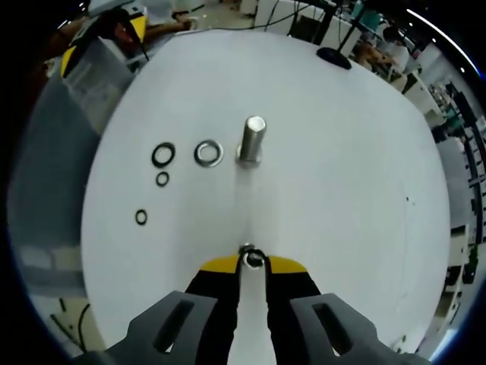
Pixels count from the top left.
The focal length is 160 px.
I'm curious how wide the small washer near (206,144) is.
Roughly 34 mm.
